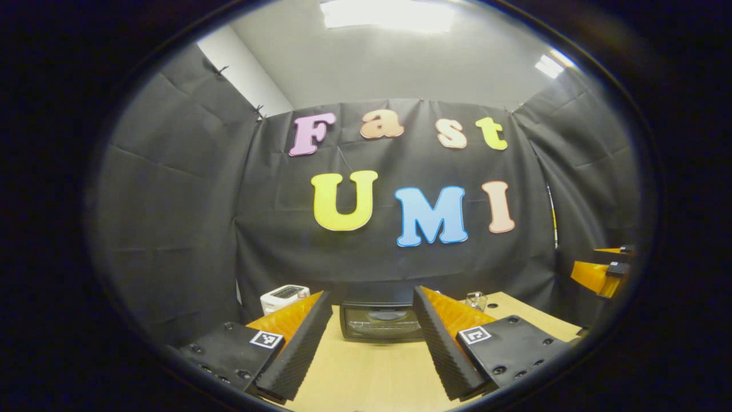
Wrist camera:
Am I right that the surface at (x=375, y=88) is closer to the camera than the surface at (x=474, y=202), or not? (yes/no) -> No.
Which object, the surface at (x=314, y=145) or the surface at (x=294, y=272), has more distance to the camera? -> The surface at (x=314, y=145).
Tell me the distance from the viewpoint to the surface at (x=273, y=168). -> 42.0 in.
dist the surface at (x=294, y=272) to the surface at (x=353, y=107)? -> 51.4 in.
